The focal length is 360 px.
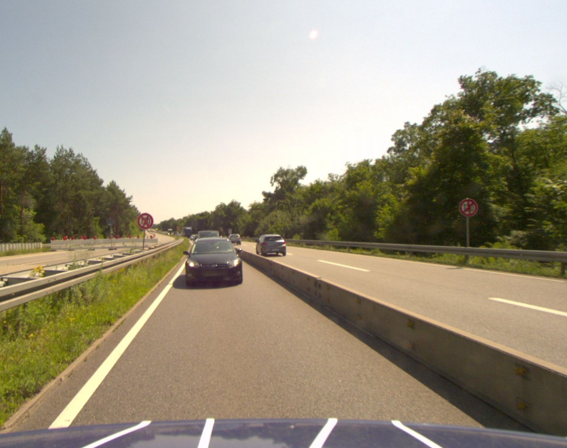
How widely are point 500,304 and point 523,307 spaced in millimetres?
437

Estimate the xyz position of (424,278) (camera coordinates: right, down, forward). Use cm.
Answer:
(450, 187, 1331)

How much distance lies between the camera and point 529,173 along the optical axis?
33.5m

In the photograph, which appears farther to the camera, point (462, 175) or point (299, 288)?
point (462, 175)

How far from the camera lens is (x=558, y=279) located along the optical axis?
41.2ft

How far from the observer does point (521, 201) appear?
34179 millimetres

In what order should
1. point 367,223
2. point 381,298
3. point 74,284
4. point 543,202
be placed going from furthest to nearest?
1. point 367,223
2. point 543,202
3. point 381,298
4. point 74,284

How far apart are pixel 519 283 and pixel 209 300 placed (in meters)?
9.27

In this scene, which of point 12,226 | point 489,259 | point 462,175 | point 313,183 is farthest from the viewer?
point 313,183

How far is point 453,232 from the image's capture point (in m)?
27.4

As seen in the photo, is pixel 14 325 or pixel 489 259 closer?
pixel 14 325

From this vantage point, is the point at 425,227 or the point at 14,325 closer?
the point at 14,325

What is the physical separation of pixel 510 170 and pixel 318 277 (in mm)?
27025

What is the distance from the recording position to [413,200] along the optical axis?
2848 cm

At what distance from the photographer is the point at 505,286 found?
38.1ft

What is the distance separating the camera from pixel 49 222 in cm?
5160

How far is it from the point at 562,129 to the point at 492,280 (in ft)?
102

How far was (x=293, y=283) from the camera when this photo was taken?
10.4m

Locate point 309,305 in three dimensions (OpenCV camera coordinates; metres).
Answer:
(0.49, 1.87, 8.48)

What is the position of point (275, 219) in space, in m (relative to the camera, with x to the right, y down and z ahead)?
(-2.24, -0.69, 67.58)

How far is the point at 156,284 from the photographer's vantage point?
433 inches

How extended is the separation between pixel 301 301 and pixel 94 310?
15.6ft

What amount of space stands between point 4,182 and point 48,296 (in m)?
42.8
